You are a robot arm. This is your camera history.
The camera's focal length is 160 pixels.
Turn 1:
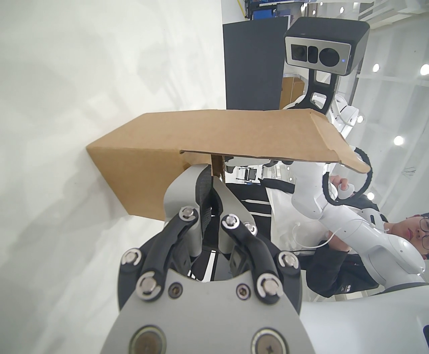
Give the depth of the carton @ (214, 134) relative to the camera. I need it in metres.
0.112 meters or so.
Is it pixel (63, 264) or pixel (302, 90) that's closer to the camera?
Pixel (63, 264) is nearer the lens.
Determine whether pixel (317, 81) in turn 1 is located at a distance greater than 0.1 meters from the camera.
Yes
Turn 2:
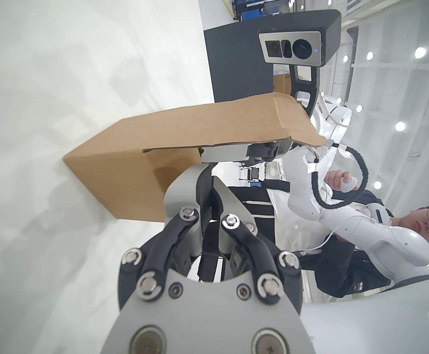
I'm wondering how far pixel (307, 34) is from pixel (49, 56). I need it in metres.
approx 0.202 meters
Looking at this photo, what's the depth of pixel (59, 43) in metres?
Somewhere near 0.114 meters.
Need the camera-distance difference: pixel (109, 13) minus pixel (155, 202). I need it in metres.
The gap is 0.020 meters.
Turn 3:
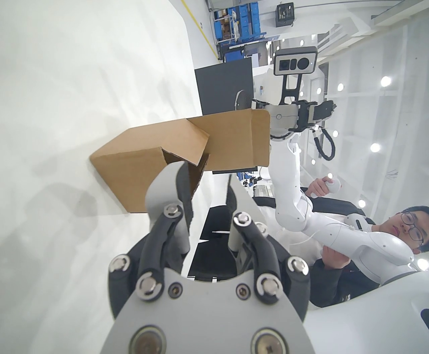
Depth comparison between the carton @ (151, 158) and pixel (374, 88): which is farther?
Pixel (374, 88) lies farther out.
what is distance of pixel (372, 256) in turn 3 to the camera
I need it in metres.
Close to 0.417 meters.
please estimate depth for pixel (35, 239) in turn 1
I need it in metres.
The depth is 0.091 meters.
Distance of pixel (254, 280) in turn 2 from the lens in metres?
0.061 meters, roughly.
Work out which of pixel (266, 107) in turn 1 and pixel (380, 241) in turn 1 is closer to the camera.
Pixel (380, 241) in turn 1 is closest.
